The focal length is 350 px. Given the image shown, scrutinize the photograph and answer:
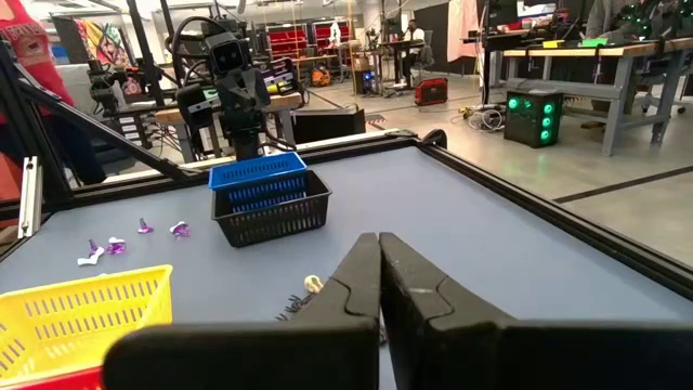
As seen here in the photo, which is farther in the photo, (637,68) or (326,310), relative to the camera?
(637,68)

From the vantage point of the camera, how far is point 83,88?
8.285 ft

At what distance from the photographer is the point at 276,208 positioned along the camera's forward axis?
1.465 feet

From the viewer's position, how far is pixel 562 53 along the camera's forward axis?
7.805 ft

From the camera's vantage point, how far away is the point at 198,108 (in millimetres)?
530

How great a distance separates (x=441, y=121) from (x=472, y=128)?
0.327 meters

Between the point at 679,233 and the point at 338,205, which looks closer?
the point at 338,205

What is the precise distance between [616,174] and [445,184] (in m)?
2.041

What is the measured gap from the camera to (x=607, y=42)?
90.20 inches

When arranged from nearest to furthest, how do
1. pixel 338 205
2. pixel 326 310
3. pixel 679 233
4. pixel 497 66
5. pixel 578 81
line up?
pixel 326 310 < pixel 338 205 < pixel 679 233 < pixel 578 81 < pixel 497 66

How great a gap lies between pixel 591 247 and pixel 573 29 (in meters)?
3.053

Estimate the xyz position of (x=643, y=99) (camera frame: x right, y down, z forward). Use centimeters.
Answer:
(224.3, -71.2, 261.0)

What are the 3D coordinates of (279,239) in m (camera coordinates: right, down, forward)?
(-0.086, 0.060, 0.462)

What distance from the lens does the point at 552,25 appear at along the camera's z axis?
9.439ft

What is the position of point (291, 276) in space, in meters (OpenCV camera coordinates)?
(-0.058, 0.090, 0.382)

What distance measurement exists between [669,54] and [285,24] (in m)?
3.436

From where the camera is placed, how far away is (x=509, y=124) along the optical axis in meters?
2.899

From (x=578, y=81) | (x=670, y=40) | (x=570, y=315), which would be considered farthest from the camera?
(x=578, y=81)

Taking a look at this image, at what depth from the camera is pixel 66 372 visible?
8.80 inches

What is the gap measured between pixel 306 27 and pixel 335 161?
12.433ft

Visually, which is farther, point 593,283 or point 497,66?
point 497,66

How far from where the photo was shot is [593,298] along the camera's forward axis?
302 mm

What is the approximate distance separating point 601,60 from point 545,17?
878 millimetres
